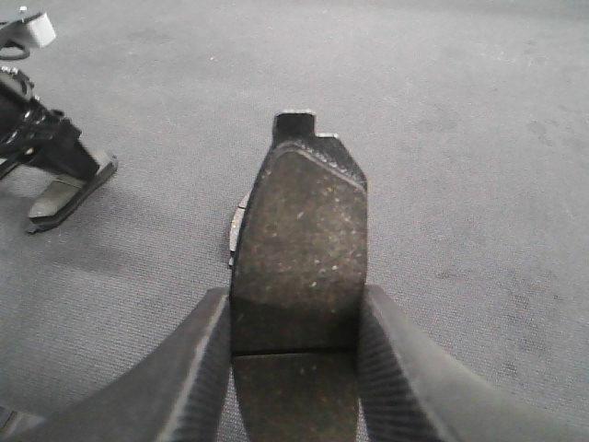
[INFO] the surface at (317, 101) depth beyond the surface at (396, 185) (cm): 11
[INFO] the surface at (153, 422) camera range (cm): 6
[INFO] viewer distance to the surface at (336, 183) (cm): 12
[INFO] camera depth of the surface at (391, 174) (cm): 47
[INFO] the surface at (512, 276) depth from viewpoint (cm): 38
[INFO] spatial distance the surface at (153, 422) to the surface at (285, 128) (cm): 7
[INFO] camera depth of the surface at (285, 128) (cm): 12
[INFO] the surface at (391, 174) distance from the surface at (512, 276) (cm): 15
